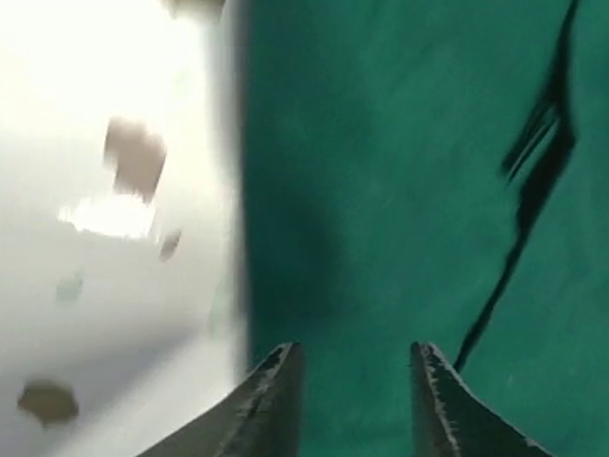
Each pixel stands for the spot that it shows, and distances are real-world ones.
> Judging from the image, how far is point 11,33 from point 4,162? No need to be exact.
0.02 metres
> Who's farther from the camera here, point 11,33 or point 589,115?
point 589,115
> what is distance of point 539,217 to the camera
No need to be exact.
0.27 metres
